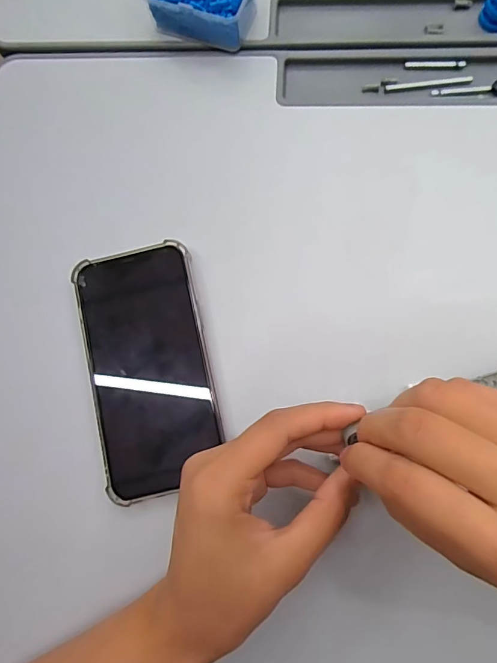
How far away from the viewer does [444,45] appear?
310mm

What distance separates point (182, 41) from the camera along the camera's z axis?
322 mm

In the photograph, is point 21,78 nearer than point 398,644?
No

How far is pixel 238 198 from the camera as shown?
0.308m

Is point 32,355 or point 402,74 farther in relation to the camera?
point 32,355

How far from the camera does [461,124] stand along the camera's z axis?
0.301 meters

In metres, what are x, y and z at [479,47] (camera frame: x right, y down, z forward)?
(0.167, -0.206, 0.307)

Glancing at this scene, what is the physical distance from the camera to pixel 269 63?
0.316m

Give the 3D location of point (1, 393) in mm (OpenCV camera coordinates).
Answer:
(-213, 53, 373)

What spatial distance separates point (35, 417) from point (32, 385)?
32 millimetres

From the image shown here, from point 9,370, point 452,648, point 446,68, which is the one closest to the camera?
point 452,648

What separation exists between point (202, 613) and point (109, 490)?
0.109 meters

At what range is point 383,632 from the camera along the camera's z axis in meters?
0.274

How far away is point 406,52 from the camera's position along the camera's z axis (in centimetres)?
31.2

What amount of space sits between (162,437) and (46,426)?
21.4 cm

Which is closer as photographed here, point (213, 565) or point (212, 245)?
point (213, 565)

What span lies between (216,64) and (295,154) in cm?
9.0

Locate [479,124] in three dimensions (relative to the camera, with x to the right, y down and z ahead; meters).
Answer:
(0.163, -0.146, 0.299)

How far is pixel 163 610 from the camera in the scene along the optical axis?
207 millimetres

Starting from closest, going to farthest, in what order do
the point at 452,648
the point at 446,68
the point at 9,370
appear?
the point at 452,648, the point at 446,68, the point at 9,370

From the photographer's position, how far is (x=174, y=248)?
0.291 metres

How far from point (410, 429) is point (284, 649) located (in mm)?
197

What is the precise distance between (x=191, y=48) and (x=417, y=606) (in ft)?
1.372
